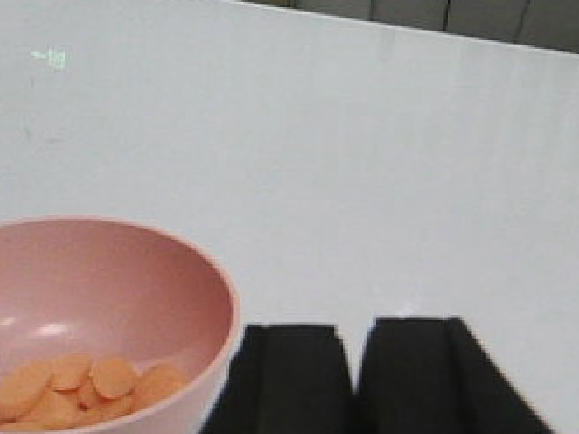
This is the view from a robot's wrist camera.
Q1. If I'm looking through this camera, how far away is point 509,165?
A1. 24.4 inches

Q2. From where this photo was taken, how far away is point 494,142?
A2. 25.7 inches

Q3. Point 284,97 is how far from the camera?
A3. 27.2 inches

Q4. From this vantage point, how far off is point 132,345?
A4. 15.3 inches

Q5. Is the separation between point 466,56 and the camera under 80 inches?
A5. yes

